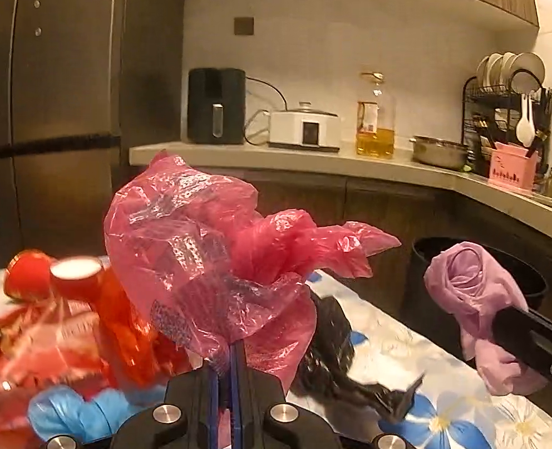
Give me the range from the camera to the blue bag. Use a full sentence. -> From where the picture was taken, the blue bag is about 14.8 cm away.
